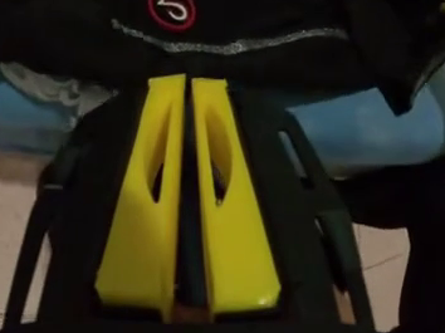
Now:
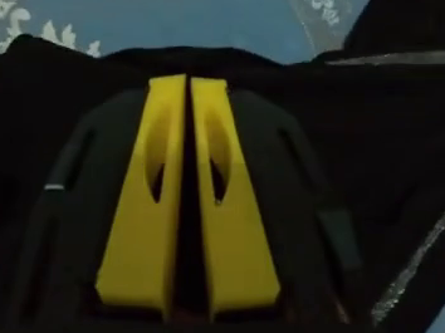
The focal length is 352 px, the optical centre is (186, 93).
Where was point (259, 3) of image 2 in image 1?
out of view
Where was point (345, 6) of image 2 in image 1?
out of view
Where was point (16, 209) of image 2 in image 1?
out of view
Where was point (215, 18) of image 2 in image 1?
out of view
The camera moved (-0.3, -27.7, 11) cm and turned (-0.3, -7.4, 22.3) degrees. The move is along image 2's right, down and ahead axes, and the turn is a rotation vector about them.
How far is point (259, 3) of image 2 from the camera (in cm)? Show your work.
In image 1: out of view, so can't triangulate
Estimated depth ≈ 31.3 cm
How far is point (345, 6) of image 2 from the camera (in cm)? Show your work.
In image 1: out of view, so can't triangulate
Estimated depth ≈ 33.0 cm
